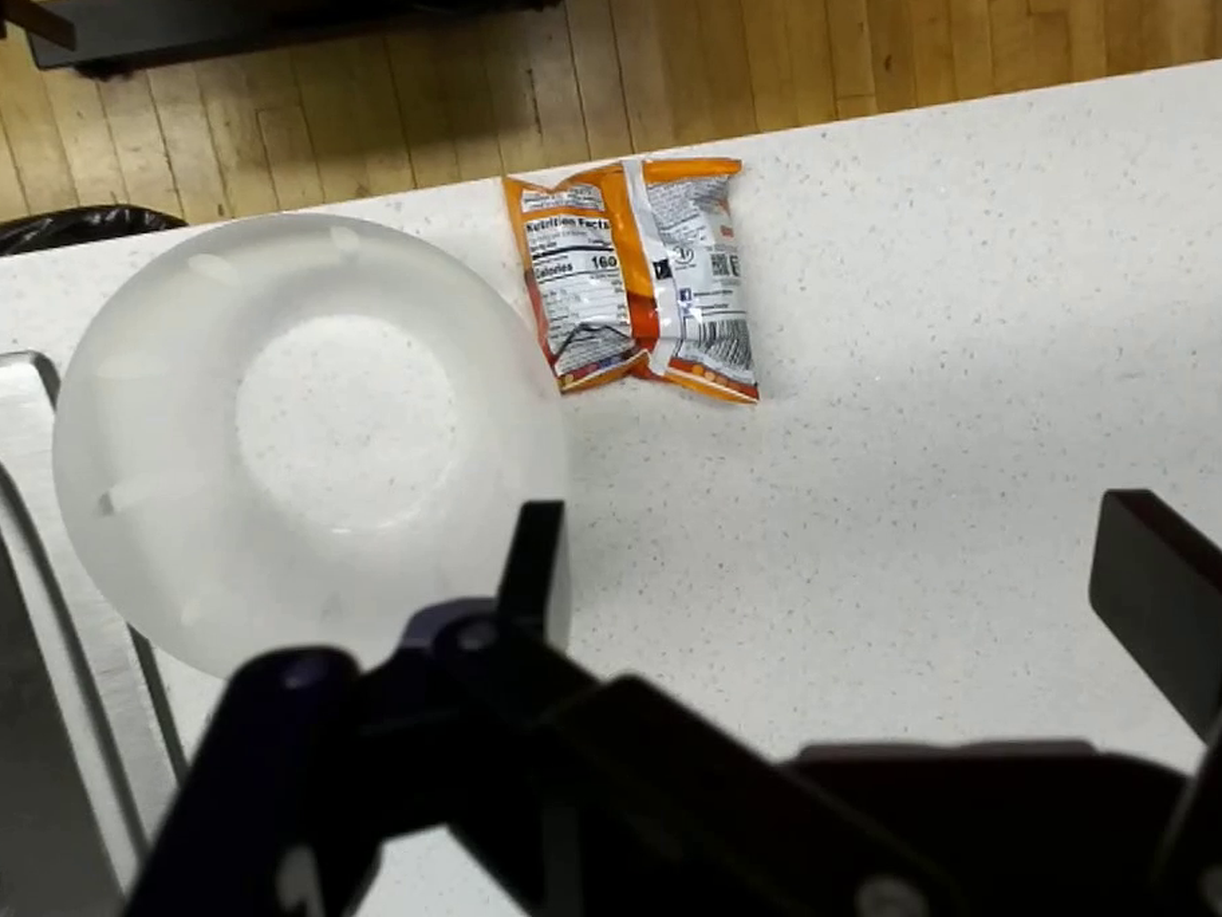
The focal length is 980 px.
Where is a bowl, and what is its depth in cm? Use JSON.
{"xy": [311, 422], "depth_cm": 47.2}
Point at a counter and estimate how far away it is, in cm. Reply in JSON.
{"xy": [989, 394], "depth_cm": 53.3}
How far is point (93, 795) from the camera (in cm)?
50.5
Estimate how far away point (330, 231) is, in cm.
40.2
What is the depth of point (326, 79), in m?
1.215
